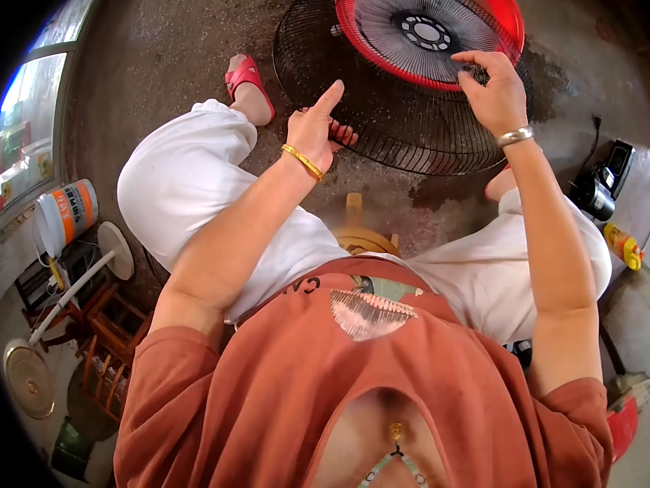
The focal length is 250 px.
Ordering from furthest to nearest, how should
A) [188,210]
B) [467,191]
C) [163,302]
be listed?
[467,191] → [188,210] → [163,302]

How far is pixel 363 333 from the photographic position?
0.702 ft

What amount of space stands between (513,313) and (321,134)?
355mm

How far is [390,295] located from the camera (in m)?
0.286

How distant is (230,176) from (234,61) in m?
0.421

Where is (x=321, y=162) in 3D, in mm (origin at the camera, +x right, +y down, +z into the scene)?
(-5, -96, 286)

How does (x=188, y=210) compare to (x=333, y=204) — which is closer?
(x=188, y=210)

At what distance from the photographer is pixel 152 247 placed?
28.2 centimetres

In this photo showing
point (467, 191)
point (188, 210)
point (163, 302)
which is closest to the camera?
point (163, 302)

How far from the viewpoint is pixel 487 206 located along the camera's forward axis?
0.630m

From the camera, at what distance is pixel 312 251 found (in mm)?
404

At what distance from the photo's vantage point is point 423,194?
65.8 cm

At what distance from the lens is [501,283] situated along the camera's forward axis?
29.4 cm

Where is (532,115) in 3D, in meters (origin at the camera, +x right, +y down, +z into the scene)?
(0.619, -0.409, 0.492)

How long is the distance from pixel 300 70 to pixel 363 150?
0.283m

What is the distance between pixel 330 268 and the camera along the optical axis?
35.5 centimetres

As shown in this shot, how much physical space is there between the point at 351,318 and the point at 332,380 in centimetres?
6.3

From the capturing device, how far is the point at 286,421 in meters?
0.137

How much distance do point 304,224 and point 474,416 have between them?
35.6 cm

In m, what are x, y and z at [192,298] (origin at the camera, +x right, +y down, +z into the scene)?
(-0.153, 0.060, 0.252)

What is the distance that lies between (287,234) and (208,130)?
0.662 feet
